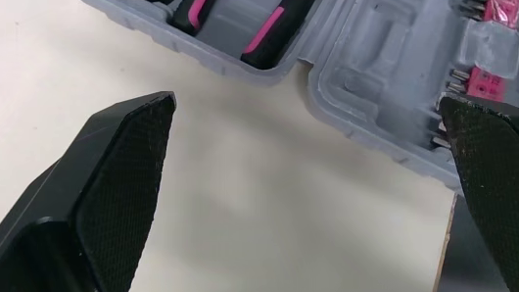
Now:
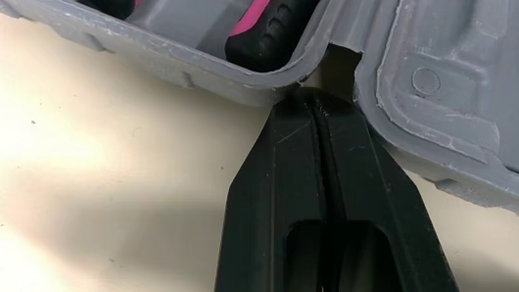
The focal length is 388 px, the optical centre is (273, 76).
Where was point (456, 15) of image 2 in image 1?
[374, 48]
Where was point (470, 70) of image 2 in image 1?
[376, 79]
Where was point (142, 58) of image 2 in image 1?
[200, 57]
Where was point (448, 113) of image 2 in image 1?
[353, 97]
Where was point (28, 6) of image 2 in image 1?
[142, 24]
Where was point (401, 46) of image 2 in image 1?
[334, 62]
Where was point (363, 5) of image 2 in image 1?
[319, 39]
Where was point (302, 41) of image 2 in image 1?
[284, 56]
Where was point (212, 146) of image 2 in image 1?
[231, 107]
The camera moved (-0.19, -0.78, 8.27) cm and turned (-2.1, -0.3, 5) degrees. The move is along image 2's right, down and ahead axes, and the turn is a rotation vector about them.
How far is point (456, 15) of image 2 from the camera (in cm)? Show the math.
Same point in image 1: (374, 48)
Lens distortion: small
With the camera's turn undone = (374, 48) rotated by (2.1, 0.3, -5) degrees = (373, 25)
Parallax in x = 373 - 456 = -83 px
Pixels from centre = 373 - 273 = 100 px
Depth = (focal length * move right - pixels from centre * move ahead) / parallax = (388 * (-0.19) - 100 * 8.27) / (-83) = (-73.72 - 827) / (-83) = -900.72 / (-83) = 10.9 cm
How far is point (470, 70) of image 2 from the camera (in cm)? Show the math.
Same point in image 1: (376, 79)
Lens distortion: small
With the camera's turn undone = (376, 79) rotated by (2.1, 0.3, -5) degrees = (378, 56)
Parallax in x = 378 - 470 = -92 px
Pixels from centre = 378 - 273 = 105 px
Depth = (focal length * move right - pixels from centre * move ahead) / parallax = (388 * (-0.19) - 105 * 8.27) / (-92) = (-73.72 - 868.35) / (-92) = -942.07 / (-92) = 10.2 cm
